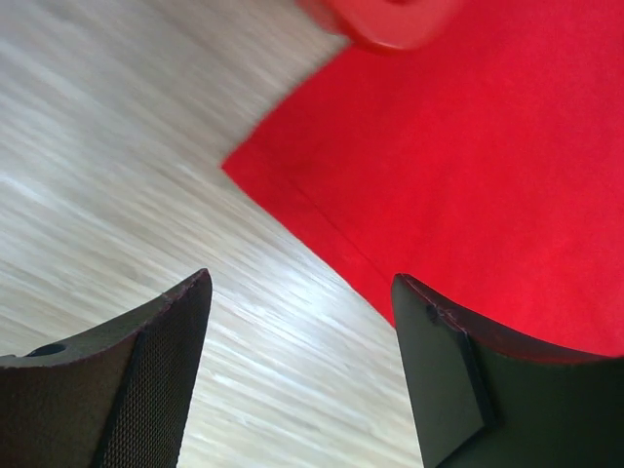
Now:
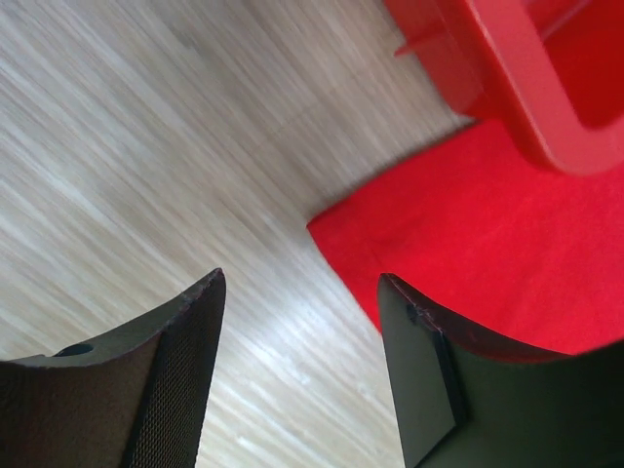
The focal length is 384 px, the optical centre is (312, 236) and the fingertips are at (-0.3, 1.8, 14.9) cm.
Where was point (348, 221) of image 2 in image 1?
[259, 155]
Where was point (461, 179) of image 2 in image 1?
[356, 95]
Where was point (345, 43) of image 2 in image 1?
out of view
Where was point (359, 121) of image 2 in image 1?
[244, 60]
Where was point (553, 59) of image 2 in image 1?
out of view
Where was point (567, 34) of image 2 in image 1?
out of view
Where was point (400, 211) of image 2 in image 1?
[305, 136]
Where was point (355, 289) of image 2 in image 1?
[282, 217]
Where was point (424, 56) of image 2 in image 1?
out of view
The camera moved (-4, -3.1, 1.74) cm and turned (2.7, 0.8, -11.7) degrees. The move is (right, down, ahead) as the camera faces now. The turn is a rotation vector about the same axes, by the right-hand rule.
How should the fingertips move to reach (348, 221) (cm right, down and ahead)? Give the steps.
Same point in image 1: (259, 155)
Lens distortion: small
Corrected for the turn = (259, 155) rotated by (-2.7, -0.8, 11.7) degrees = (270, 164)
Shift in x = 270 - 348 = -78 px
Pixels from centre = 270 - 312 = -42 px
Depth = (focal length * move right - pixels from centre * move ahead) / shift = (384 * (-4) - (-42) * 1.74) / (-78) = (-1536 - (-73.08)) / (-78) = -1462.92 / (-78) = 18.8 cm
Right of the camera = (x - centre x) * depth / focal length = (348 - 312) * 18.8 / 384 = 1.8 cm
Down from the camera = (y - centre y) * depth / focal length = (221 - 236) * 18.8 / 384 = -0.7 cm
Offset = (right, down, depth) - fingertips = (1.8, -0.7, 18.8) - (-0.3, 1.8, 14.9) = (2.1, -2.5, 3.9) cm
Is that point where the fingertips would close? no
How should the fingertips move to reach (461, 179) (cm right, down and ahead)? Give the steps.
Same point in image 1: (356, 95)
Lens distortion: small
Corrected for the turn = (356, 95) rotated by (-2.7, -0.8, 11.7) degrees = (375, 126)
Shift in x = 375 - 461 = -86 px
Pixels from centre = 375 - 312 = 63 px
Depth = (focal length * move right - pixels from centre * move ahead) / shift = (384 * (-4) - 63 * 1.74) / (-86) = (-1536 - 109.62) / (-86) = -1645.62 / (-86) = 19.1 cm
Right of the camera = (x - centre x) * depth / focal length = (461 - 312) * 19.1 / 384 = 7.4 cm
Down from the camera = (y - centre y) * depth / focal length = (179 - 236) * 19.1 / 384 = -2.8 cm
Offset = (right, down, depth) - fingertips = (7.4, -2.8, 19.1) - (-0.3, 1.8, 14.9) = (7.7, -4.6, 4.2) cm
Is that point where the fingertips would close? no
